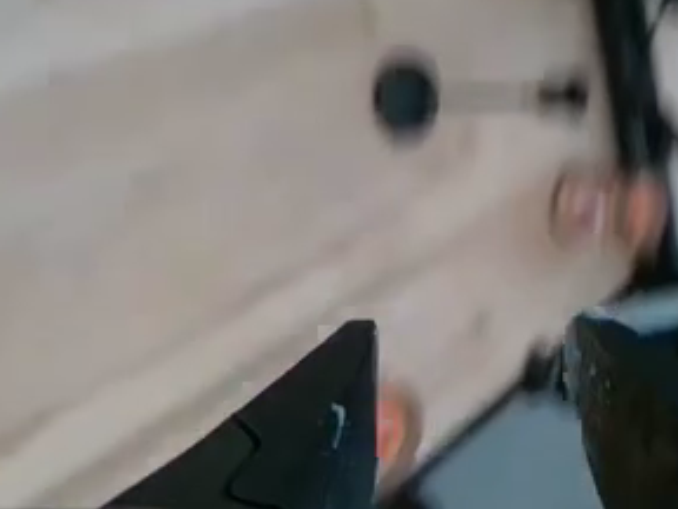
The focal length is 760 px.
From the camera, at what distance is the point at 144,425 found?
535 millimetres

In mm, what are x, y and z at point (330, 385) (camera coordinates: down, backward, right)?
(14, -84, -1)

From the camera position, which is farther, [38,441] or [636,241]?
[636,241]

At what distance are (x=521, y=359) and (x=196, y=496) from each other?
0.75 m

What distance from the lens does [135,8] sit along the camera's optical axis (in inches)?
19.09

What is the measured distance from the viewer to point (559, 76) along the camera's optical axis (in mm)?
755

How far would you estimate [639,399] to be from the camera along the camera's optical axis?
0.08 meters

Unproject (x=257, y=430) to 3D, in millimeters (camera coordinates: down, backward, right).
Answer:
(16, -74, -7)

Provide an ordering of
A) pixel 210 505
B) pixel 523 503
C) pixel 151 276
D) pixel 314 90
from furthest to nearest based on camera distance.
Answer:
1. pixel 523 503
2. pixel 314 90
3. pixel 151 276
4. pixel 210 505

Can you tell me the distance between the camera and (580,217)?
0.75m

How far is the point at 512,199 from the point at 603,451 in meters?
0.67

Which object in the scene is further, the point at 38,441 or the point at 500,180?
the point at 500,180

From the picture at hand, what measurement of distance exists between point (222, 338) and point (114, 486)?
12.0 cm

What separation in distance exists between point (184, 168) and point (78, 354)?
0.14 m

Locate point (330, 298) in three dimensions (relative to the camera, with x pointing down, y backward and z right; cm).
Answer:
(3.4, -61.8, -0.5)

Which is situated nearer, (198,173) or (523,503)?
(198,173)

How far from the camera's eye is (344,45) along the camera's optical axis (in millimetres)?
588

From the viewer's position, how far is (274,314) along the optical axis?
587 mm

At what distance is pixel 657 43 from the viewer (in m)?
0.83

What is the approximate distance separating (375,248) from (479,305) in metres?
0.15

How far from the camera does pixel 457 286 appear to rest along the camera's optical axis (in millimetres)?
708

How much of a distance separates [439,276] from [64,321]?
32.9 cm

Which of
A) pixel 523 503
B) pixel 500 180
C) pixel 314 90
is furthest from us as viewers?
pixel 523 503
